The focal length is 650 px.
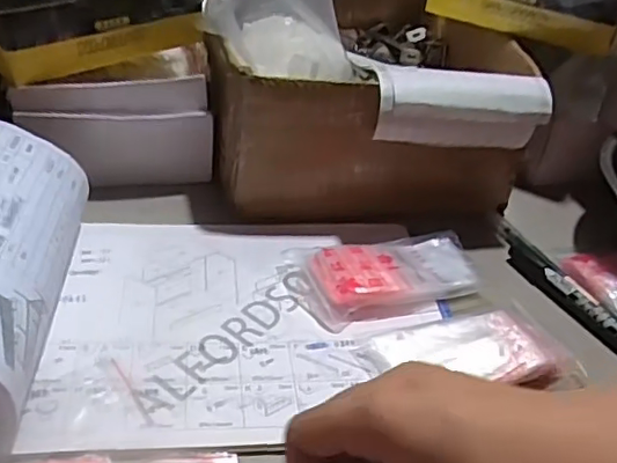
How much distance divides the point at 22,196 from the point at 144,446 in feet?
0.56

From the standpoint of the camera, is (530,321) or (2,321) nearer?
(2,321)

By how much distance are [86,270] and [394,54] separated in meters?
0.42

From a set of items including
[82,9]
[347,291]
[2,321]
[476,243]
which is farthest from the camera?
[476,243]

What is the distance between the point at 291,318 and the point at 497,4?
344 mm

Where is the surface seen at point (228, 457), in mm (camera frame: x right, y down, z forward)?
(-43, 120, 339)

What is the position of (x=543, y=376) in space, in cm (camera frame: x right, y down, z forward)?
(15.0, 9.3, 41.1)

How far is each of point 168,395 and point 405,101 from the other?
0.26 metres

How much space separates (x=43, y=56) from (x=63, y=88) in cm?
2.7

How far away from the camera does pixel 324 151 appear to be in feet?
1.65

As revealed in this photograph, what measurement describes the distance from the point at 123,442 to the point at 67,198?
17.7 cm

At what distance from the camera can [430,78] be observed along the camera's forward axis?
0.47 metres

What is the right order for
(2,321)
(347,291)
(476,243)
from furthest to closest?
(476,243) > (347,291) > (2,321)

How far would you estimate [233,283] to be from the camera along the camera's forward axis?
45.9cm

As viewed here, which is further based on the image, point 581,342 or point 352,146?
point 352,146

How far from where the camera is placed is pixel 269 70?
52.4 centimetres

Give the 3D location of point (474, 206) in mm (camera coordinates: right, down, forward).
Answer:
(142, -21, 563)

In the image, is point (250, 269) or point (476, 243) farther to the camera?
point (476, 243)

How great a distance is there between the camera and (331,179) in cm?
51.6

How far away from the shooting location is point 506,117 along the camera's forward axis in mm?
485

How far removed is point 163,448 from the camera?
341 millimetres

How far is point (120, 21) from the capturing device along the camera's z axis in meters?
0.52

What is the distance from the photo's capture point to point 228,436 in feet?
1.16
